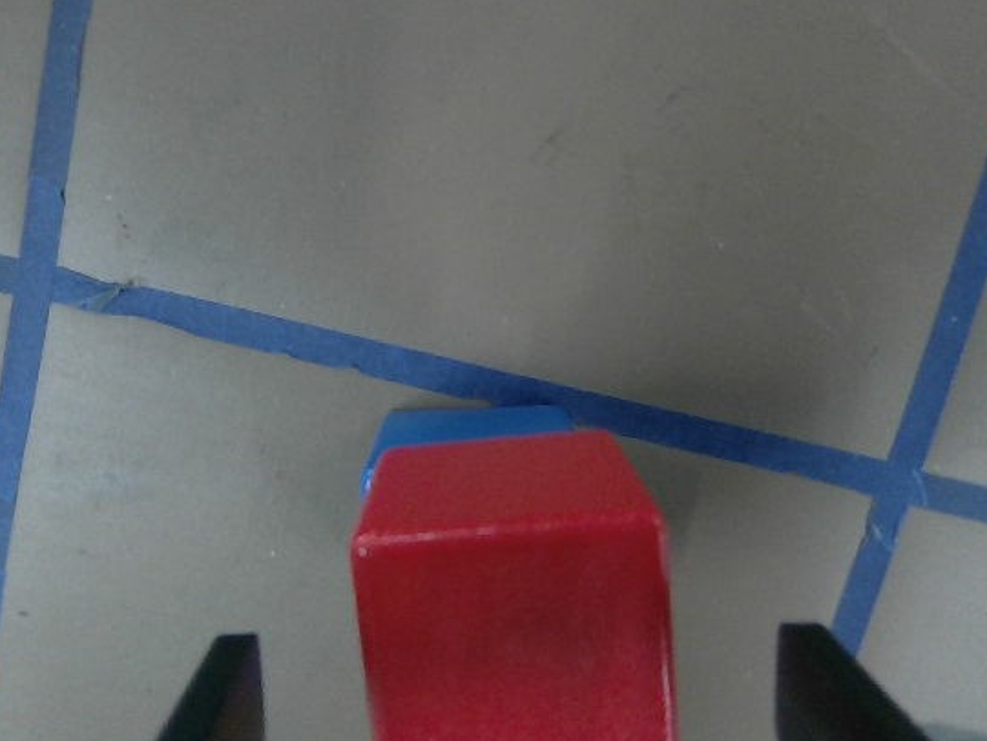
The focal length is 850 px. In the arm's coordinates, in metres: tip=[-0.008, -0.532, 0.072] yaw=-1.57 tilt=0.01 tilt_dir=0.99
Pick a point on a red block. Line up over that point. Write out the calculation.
Red block: at (511, 617)
Where the gripper would land: (513, 646)
Error right in the image ≈ -0.002 m
Error up in the image ≈ 0.017 m
Image right, in the arm's axes = (cos(yaw), sin(yaw)) = (cos(-1.57), sin(-1.57)) = (0.001, -1.000)
Image up, in the arm's axes = (-sin(yaw), cos(yaw)) = (1.000, 0.001)
Move = error right × image right + error up × image up = -0.002 × (0.001, -1.000) + 0.017 × (1.000, 0.001) = (0.017, 0.002) m
Goal = tip + move = (-0.008, -0.532) + (0.017, 0.002) = (0.009, -0.530) m
Length of the move = √(0.017² + 0.002²) = 0.017 m
Lined up before the move (within 0.02 m)? 0.017 < 0.02, so yes
